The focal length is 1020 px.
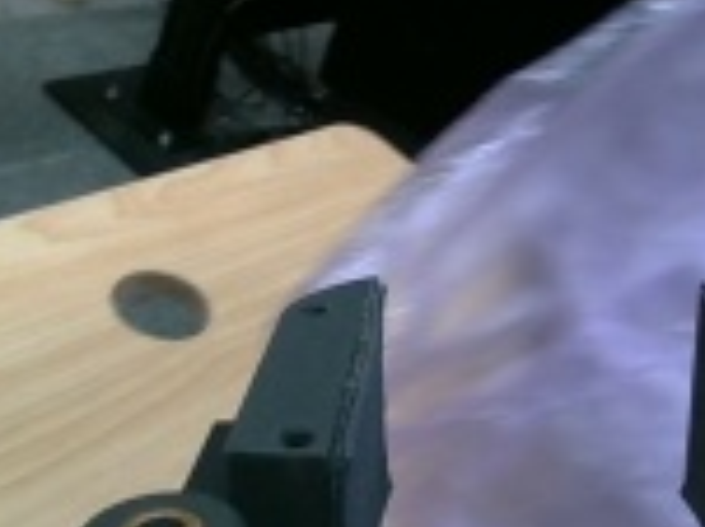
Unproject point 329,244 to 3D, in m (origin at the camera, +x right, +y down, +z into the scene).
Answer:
(-0.012, -0.010, 0.608)

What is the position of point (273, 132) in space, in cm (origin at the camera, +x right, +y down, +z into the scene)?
(-13.8, -23.4, 187.1)

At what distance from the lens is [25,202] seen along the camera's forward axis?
156.5cm

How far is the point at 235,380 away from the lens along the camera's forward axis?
0.50 metres

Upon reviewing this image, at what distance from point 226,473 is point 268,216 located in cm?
53.4

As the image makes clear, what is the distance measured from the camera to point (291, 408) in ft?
0.27

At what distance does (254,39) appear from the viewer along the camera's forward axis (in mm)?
1793

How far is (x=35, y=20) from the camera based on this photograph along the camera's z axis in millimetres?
1969

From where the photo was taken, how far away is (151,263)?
0.54 meters

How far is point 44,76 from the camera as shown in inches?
72.27

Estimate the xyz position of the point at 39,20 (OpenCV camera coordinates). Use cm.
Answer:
(-57.6, -45.0, 197.8)

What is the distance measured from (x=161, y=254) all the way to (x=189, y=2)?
48.27 inches

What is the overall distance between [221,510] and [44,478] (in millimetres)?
371

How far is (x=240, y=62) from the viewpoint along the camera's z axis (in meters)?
1.86

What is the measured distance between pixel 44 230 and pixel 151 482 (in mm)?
164

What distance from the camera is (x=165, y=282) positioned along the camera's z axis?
0.53m
